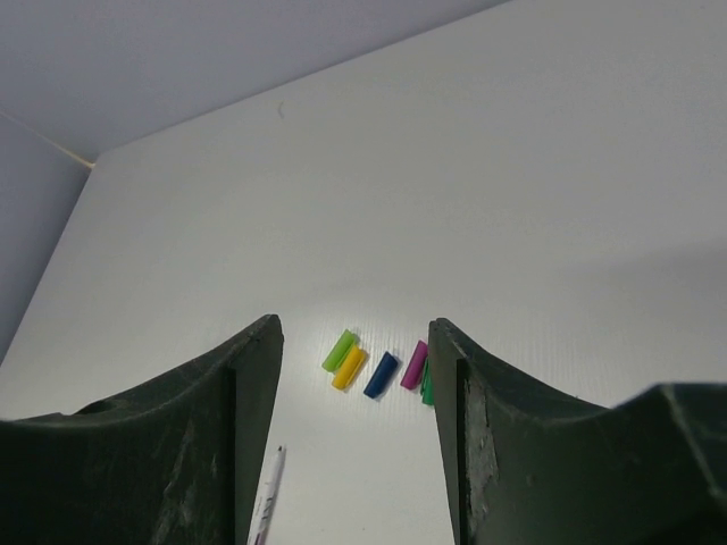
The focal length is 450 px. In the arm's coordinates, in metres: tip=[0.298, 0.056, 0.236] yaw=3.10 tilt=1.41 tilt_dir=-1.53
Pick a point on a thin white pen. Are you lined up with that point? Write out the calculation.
Thin white pen: at (266, 502)
Where the gripper would land, going straight down: (513, 426)
Error right in the picture ≈ -0.219 m
Error up in the picture ≈ -0.048 m
Picture right, in the arm's axes = (cos(yaw), sin(yaw)) = (cos(3.10), sin(3.10)) = (-0.999, 0.042)
Picture up, in the arm's axes = (-sin(yaw), cos(yaw)) = (-0.042, -0.999)
Move = error right * picture right + error up * picture up = -0.219 * (-0.999, 0.042) + (-0.048) * (-0.042, -0.999) = (0.221, 0.039) m
New position = tip + move = (0.298, 0.056) + (0.221, 0.039) = (0.519, 0.095) m
Distance to move = sqrt(0.221^2 + 0.039^2) = 0.224 m
Lined up (within 0.02 m)? 0.224 >= 0.02, so no
